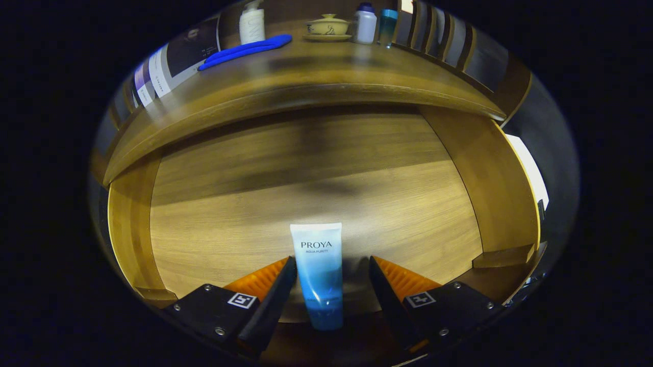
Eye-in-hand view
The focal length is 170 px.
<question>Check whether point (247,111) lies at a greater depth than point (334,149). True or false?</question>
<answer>false</answer>
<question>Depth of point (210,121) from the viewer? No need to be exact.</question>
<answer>3 inches</answer>
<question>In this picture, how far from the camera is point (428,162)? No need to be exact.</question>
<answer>8 inches</answer>
